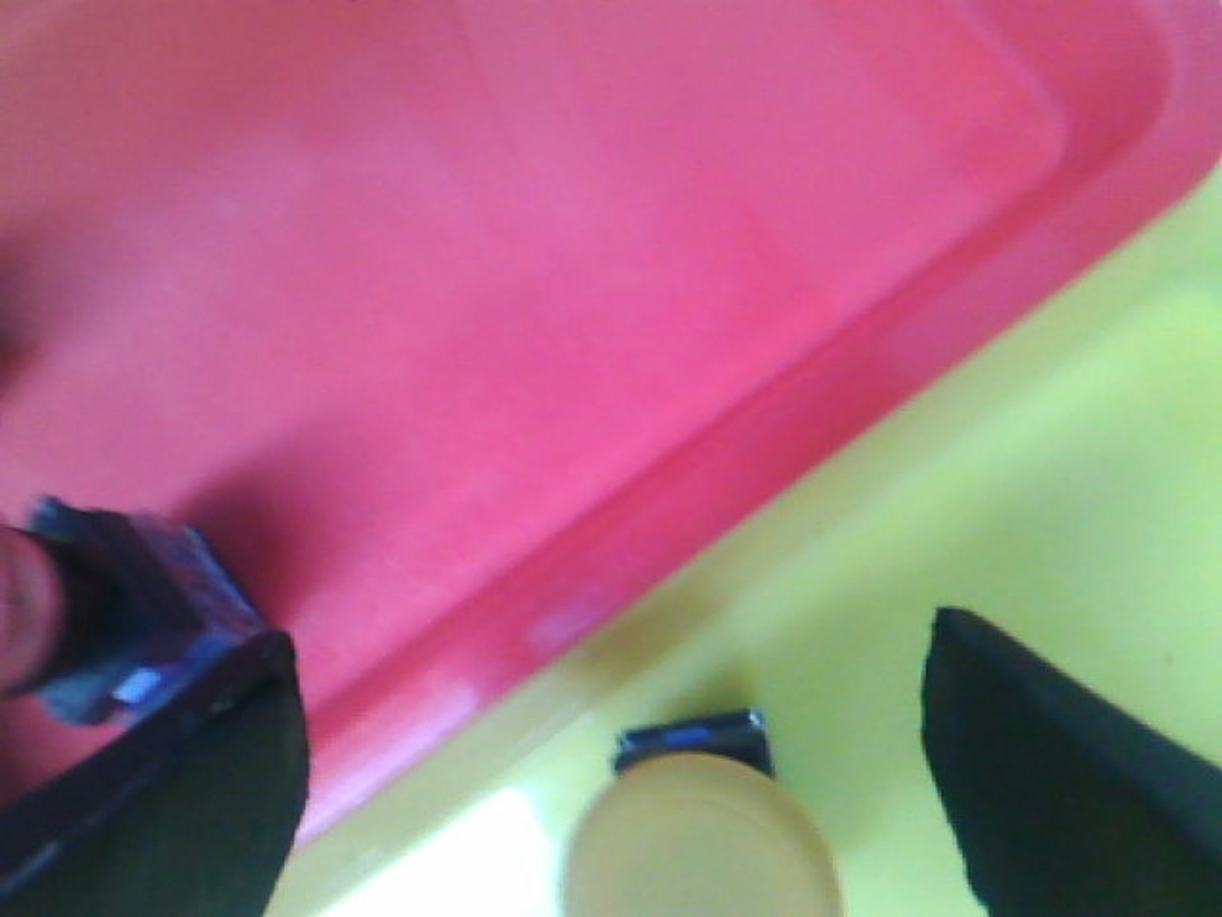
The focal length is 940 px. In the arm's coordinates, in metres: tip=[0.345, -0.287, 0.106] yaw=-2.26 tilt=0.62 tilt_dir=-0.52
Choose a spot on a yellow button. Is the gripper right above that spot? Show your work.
Yellow button: pixel (701, 837)
Going straight down, the gripper lands at: (678, 688)
Error right in the image ≈ 0.007 m
Error up in the image ≈ -0.019 m
Image right, in the arm's axes = (cos(yaw), sin(yaw)) = (cos(-2.26), sin(-2.26)) = (-0.636, -0.772)
Image up, in the arm's axes = (-sin(yaw), cos(yaw)) = (0.772, -0.636)
Move = error right × image right + error up × image up = 0.007 × (-0.636, -0.772) + (-0.019) × (0.772, -0.636) = (-0.019, 0.007) m
New position = tip + move = (0.345, -0.287) + (-0.019, 0.007) = (0.326, -0.280) m
Length of the move = √((-0.019)² + 0.007²) = 0.02025 m
Lined up (within 0.02 m)? 0.02025 ≥ 0.02, so no
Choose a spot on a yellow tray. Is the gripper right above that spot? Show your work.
Yellow tray: pixel (1070, 480)
Going straight down, the gripper lands at: (678, 688)
Error right in the image ≈ 0.084 m
Error up in the image ≈ 0.042 m
Image right, in the arm's axes = (cos(yaw), sin(yaw)) = (cos(-2.26), sin(-2.26)) = (-0.636, -0.772)
Image up, in the arm's axes = (-sin(yaw), cos(yaw)) = (0.772, -0.636)
Move = error right × image right + error up × image up = 0.084 × (-0.636, -0.772) + 0.042 × (0.772, -0.636) = (-0.021, -0.092) m
New position = tip + move = (0.345, -0.287) + (-0.021, -0.092) = (0.324, -0.379) m
Length of the move = √((-0.021)² + (-0.092)²) = 0.094 m
Lined up (within 0.02 m)? 0.094 ≥ 0.02, so no
